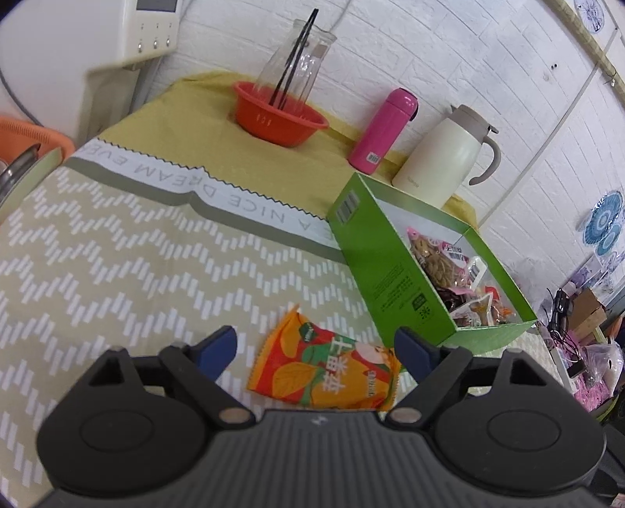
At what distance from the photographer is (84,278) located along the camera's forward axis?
0.142 metres

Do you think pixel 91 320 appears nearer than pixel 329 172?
Yes

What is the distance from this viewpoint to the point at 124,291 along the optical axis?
0.155 metres

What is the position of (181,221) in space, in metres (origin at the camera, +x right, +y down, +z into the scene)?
(-0.118, -0.032, 0.223)

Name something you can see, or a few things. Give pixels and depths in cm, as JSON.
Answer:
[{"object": "red bowl", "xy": [279, 121], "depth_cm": 41.2}, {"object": "zigzag-patterned cloth", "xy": [117, 274], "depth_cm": 15.9}, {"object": "pink flask", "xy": [381, 131], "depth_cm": 54.1}, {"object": "cream thermos jug", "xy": [445, 156], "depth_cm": 55.1}]

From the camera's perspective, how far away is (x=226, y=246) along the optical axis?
0.765 feet

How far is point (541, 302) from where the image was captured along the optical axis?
0.905 meters

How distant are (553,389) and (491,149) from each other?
78.9 cm

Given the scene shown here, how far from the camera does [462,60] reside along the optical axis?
1.615ft

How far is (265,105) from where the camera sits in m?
0.383

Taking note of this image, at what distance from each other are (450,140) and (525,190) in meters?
0.432

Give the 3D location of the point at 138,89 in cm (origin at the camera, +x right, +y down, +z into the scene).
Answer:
(-39.6, -36.8, 45.4)

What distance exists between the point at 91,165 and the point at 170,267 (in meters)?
0.151

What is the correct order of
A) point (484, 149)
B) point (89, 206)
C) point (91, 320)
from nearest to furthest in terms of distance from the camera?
point (91, 320)
point (89, 206)
point (484, 149)

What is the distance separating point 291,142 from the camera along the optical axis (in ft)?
1.498

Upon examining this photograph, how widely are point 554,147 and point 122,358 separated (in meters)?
1.031

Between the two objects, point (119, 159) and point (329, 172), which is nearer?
point (119, 159)

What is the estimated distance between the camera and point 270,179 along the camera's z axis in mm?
355
